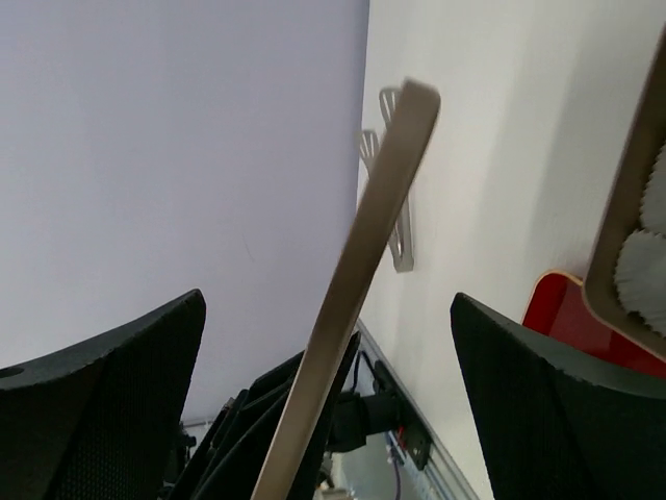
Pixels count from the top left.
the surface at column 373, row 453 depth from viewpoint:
0.824 metres
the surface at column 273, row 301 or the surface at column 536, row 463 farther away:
the surface at column 273, row 301
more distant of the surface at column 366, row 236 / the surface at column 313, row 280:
the surface at column 313, row 280
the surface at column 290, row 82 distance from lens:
0.740 metres
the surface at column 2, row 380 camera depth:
0.067 metres
